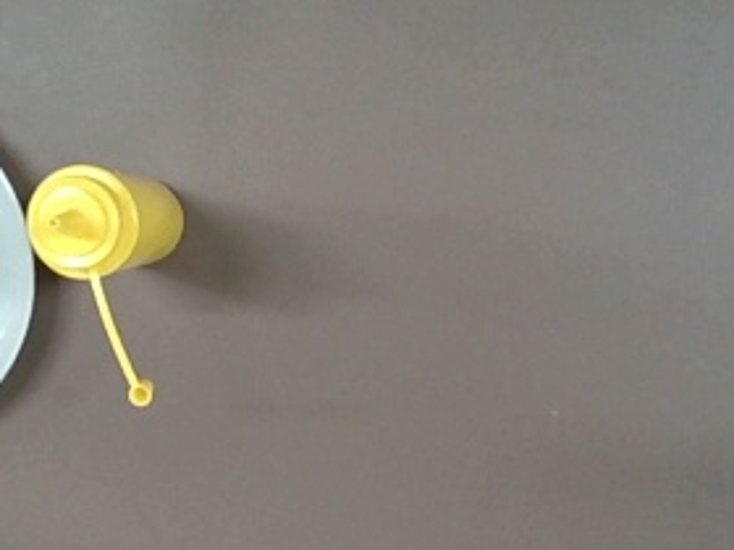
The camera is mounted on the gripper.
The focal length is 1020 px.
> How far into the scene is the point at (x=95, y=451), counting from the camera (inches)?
The point at (x=95, y=451) sits about 22.6 in away.
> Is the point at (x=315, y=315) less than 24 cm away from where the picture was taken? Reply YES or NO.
NO.
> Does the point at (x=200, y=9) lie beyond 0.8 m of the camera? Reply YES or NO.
NO.
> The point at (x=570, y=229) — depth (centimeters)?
Around 57.1 cm.
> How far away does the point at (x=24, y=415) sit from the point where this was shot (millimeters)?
Depth: 573 mm.
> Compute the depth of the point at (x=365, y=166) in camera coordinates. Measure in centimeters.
I'd say 56.6 cm.
